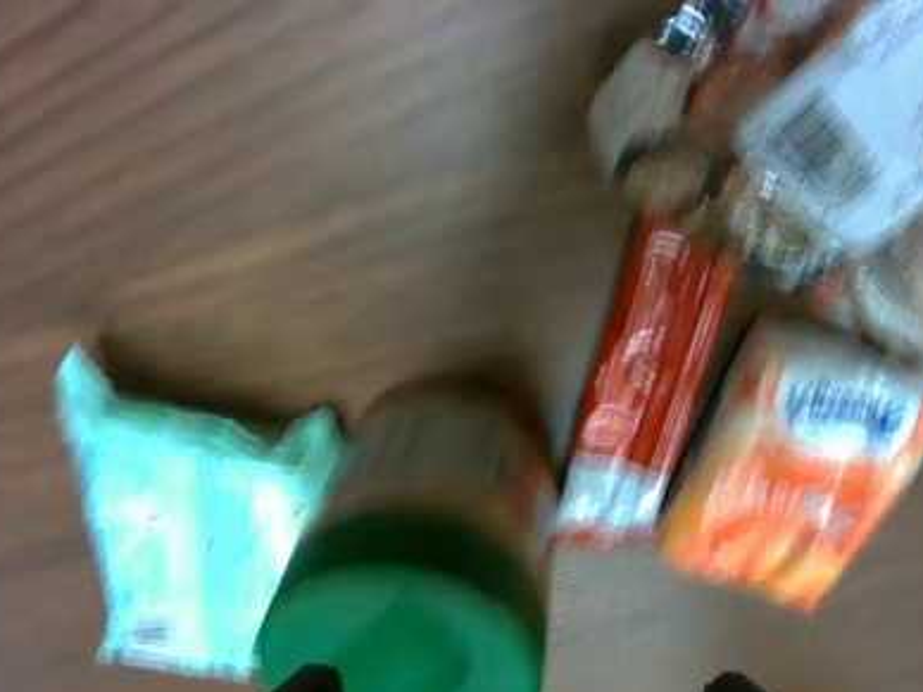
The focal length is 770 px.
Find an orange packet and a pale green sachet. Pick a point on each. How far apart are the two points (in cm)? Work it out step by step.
Orange packet: pixel (800, 464), depth ≈ 20.2 cm
Pale green sachet: pixel (184, 510), depth ≈ 22.7 cm
Gap across the image ≈ 17.4 cm
Depth gap = 22.7 - 20.2 = 2.5 cm
Straight-line distance = sqrt(gap across the image^2 + depth gap^2) = sqrt(17.4^2 + 2.5^2) = 17.6 cm
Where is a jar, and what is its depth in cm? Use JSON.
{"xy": [407, 628], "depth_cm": 16.6}
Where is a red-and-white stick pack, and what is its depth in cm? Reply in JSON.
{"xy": [645, 384], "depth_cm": 21.3}
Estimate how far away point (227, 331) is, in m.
0.225
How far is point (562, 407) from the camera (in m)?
0.230
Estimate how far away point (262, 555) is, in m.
0.236
